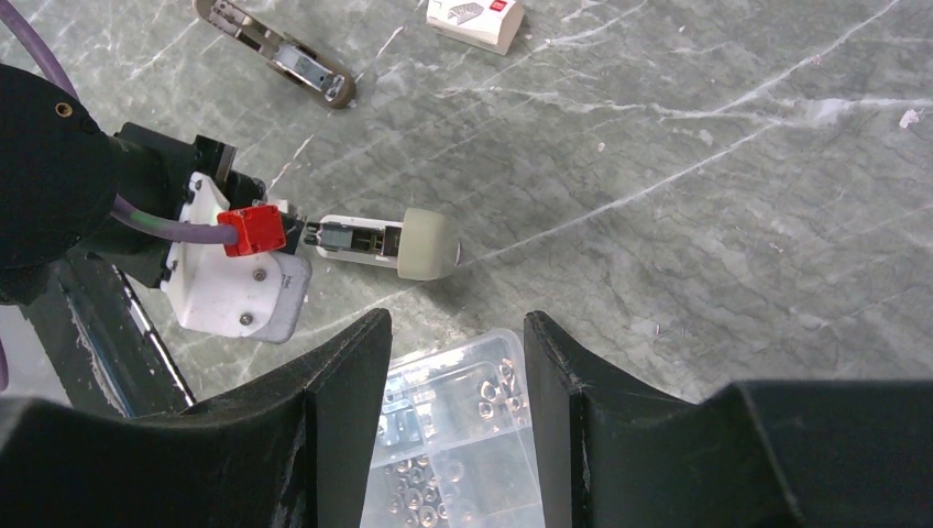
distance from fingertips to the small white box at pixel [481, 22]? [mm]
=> 208 millimetres
